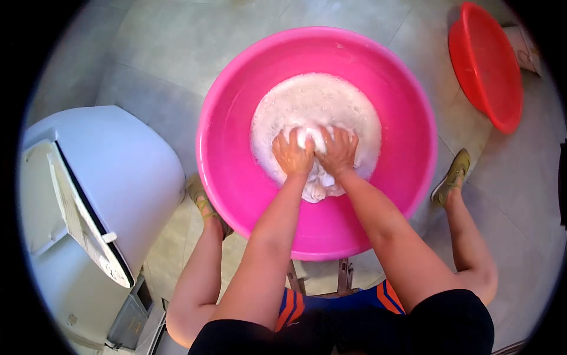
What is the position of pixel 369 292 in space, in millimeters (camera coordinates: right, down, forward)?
(197, 294, 396)

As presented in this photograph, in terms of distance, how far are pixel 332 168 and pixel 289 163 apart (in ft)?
0.355

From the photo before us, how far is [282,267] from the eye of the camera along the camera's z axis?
268 mm

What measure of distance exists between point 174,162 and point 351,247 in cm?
58.2

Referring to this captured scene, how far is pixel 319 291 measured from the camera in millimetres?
762

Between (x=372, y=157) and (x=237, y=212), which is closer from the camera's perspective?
(x=237, y=212)

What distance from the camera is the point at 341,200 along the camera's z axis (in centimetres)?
53.0

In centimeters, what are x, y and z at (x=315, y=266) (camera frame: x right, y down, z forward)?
(8.6, 36.9, 74.9)

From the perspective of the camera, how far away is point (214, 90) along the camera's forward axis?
25.2 cm

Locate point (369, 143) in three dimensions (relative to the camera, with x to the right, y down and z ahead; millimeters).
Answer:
(203, -113, 462)

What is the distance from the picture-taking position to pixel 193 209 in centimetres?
60.8

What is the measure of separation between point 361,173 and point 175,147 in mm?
597

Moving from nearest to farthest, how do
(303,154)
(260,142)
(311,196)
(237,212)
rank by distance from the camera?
(237,212) → (303,154) → (260,142) → (311,196)

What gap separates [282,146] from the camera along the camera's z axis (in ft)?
1.436

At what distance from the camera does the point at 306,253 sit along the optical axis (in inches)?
15.86

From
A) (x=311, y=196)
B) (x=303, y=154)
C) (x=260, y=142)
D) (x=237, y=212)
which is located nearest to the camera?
(x=237, y=212)

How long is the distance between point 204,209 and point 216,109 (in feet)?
1.173

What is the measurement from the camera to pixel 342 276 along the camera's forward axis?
54.5 cm

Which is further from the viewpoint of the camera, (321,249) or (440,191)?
(440,191)

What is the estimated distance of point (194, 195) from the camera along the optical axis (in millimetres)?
534

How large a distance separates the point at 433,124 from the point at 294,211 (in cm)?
33.6

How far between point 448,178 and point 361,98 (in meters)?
0.448

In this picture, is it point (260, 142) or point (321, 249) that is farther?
point (260, 142)
